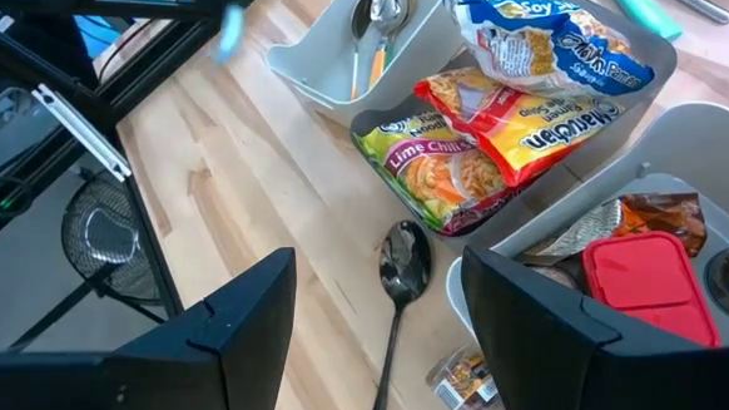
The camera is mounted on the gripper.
To reach the metal spoon @ <405, 260>, the red-lidded container @ <641, 278> would have to move horizontally in the image, toward the left.
Relative to the red-lidded container @ <641, 278>, the metal spoon @ <405, 260> in camera depth is farther.
